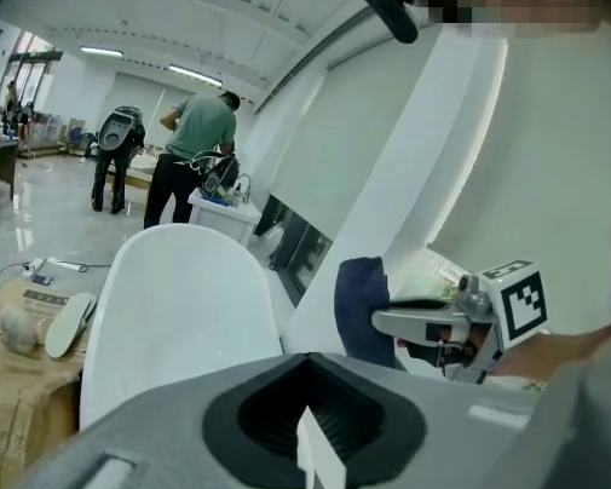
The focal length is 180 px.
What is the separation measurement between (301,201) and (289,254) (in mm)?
486

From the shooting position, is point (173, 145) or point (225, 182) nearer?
point (173, 145)

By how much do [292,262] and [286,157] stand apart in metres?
1.06

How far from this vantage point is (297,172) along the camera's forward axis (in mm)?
1479

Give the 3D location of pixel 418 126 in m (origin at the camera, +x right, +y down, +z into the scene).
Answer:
(0.333, -0.365, 0.461)

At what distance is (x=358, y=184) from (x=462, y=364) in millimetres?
842

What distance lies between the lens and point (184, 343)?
0.82 meters

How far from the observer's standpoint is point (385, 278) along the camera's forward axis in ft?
0.69

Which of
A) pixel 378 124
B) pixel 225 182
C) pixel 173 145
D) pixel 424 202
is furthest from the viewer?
pixel 225 182

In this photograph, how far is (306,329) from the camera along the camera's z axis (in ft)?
2.04

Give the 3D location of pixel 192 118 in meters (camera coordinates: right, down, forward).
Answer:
(-0.815, -0.949, 1.108)

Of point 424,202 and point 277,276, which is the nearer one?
point 424,202

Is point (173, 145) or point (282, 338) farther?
point (173, 145)

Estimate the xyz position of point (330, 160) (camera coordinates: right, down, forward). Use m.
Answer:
(0.158, -0.534, 1.118)

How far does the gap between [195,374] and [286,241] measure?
1.10 m

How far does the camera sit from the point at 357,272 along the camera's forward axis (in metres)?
0.22

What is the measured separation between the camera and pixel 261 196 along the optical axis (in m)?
1.98

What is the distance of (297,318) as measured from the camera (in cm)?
68.5

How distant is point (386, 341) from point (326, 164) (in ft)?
3.78

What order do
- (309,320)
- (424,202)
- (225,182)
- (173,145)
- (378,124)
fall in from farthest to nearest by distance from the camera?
(225,182), (173,145), (378,124), (309,320), (424,202)

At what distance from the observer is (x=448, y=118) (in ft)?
1.26

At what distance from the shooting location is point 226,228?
4.211 ft

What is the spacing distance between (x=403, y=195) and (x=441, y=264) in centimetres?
48.2
